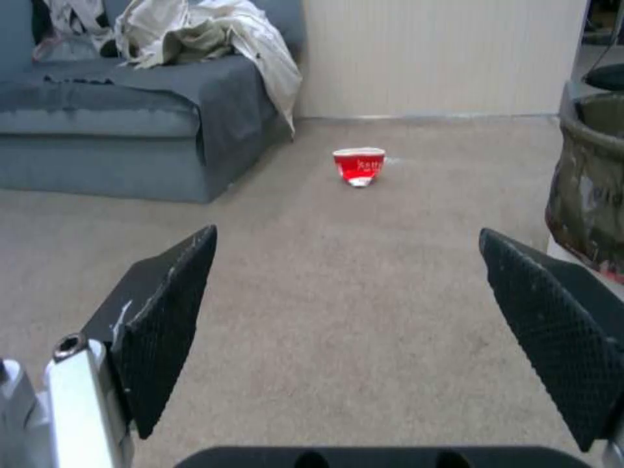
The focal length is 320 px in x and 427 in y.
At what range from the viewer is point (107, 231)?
84.4 centimetres

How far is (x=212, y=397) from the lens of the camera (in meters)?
0.445

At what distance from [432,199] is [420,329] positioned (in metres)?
0.434

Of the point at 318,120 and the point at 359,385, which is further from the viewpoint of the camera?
the point at 318,120

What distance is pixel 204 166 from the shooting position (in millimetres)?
890

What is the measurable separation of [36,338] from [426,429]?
0.656 metres

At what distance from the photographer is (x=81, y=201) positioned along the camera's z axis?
1009 millimetres

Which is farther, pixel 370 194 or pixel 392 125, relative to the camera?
pixel 392 125

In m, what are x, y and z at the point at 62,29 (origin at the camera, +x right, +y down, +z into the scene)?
(-1.151, -0.724, 1.455)

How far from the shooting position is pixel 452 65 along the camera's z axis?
4.356 feet

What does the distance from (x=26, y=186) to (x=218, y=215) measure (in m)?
0.832

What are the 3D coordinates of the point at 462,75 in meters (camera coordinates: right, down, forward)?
(0.635, -0.513, 1.331)

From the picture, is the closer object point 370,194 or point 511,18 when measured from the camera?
point 370,194

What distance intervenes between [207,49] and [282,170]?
0.417 metres

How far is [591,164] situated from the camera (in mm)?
456

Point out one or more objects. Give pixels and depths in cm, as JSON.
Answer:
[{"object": "trash can", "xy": [587, 182], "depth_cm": 46.6}]

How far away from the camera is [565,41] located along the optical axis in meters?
1.213

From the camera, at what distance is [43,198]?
3.439ft
